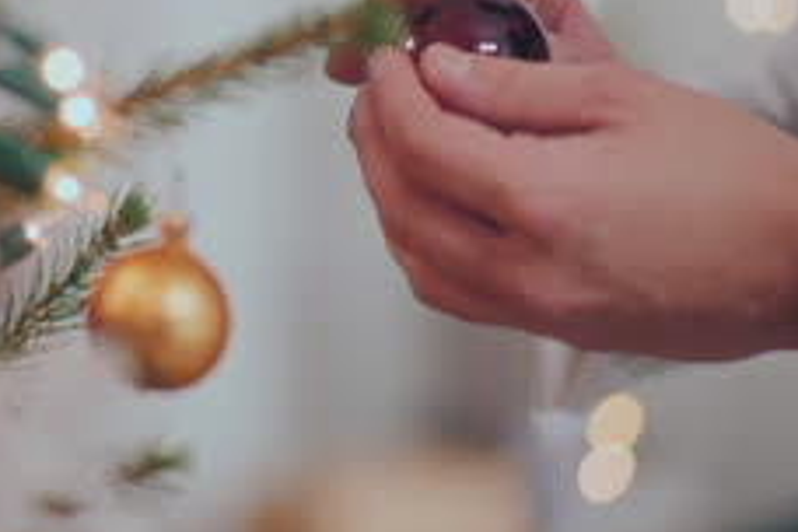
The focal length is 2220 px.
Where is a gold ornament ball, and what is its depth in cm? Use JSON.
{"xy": [162, 313], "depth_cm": 67.9}
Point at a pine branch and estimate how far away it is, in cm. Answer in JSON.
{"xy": [253, 61], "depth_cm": 62.0}
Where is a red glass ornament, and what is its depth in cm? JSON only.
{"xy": [474, 19], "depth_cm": 68.4}
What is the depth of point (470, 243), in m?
0.697
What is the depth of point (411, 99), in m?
0.672
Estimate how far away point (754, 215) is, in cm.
65.4
